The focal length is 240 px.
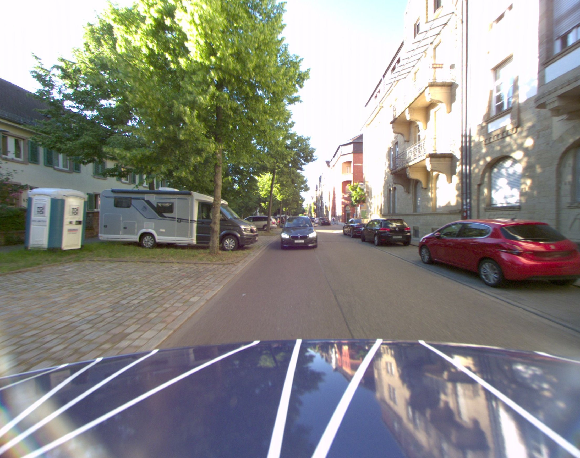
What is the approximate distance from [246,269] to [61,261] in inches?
237

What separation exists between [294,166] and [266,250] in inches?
386

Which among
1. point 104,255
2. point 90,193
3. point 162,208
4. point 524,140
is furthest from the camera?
point 90,193

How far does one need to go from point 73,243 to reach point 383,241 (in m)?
12.8

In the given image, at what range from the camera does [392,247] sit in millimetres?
12586

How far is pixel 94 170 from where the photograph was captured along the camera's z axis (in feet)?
63.5

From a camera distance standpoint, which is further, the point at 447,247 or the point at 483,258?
the point at 447,247

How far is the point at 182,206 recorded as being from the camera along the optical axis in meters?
10.5

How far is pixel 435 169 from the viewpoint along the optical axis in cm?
1123

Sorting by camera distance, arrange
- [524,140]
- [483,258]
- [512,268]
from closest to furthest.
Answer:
[512,268]
[483,258]
[524,140]

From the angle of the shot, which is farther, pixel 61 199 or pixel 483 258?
pixel 61 199

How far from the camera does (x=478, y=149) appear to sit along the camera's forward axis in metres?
9.85

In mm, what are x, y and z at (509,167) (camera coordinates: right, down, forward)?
(8429, -2344, 8702)

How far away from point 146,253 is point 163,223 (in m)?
1.46

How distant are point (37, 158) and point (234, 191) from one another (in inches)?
603

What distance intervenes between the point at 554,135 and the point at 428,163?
4.93 meters

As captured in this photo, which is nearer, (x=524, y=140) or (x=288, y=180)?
(x=524, y=140)

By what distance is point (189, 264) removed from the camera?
8137 mm

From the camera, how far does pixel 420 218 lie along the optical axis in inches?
571

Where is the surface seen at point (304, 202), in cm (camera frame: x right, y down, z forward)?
(295, -528, 4745)

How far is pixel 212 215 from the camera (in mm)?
10598

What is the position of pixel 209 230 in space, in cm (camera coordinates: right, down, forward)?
(-290, 6, 880)

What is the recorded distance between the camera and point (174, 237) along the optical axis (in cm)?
1057
